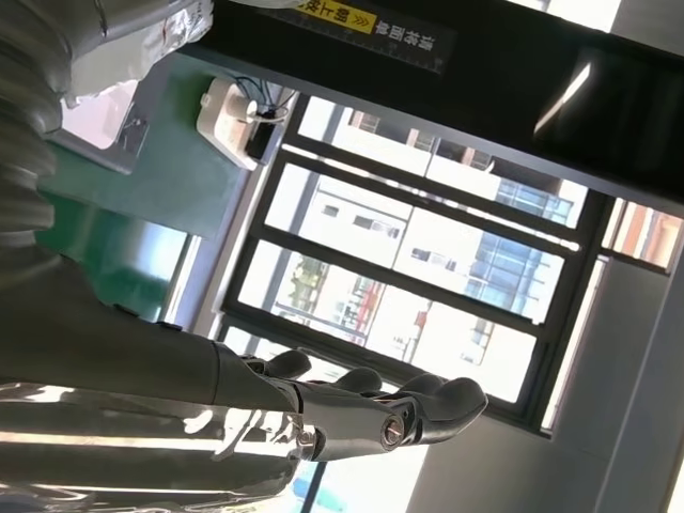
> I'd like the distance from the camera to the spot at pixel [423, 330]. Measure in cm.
~314.1 centimeters
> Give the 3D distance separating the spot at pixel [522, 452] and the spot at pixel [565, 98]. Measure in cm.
~286.1 centimeters
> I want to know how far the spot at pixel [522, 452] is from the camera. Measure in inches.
~110.7 inches
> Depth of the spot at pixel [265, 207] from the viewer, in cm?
~347.0 centimeters
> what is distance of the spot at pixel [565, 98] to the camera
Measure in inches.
~19.0 inches
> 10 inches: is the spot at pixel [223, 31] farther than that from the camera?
Yes
